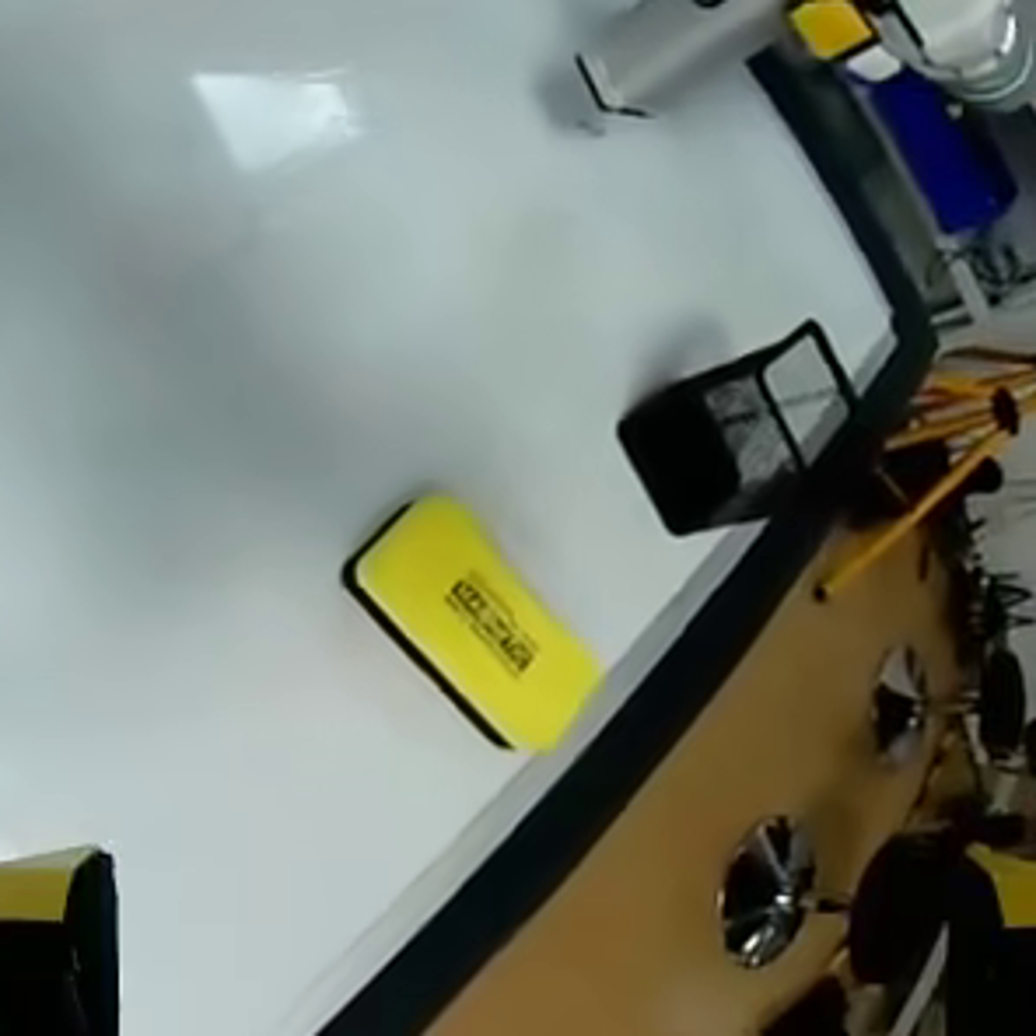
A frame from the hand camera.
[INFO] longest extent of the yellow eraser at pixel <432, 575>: 11 centimetres
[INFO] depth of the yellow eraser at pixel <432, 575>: 28 centimetres
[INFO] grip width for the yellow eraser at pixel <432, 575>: 5 centimetres
